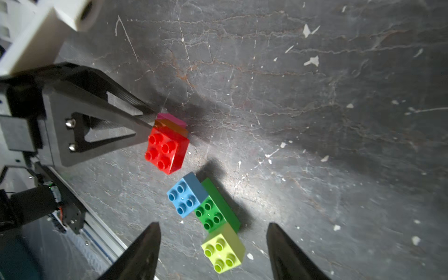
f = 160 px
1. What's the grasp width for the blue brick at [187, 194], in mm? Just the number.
37
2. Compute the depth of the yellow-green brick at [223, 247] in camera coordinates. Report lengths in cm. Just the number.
15.2
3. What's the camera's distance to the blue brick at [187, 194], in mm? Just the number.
164
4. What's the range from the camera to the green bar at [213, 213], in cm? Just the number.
17.8
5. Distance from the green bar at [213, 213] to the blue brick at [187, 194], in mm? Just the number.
39
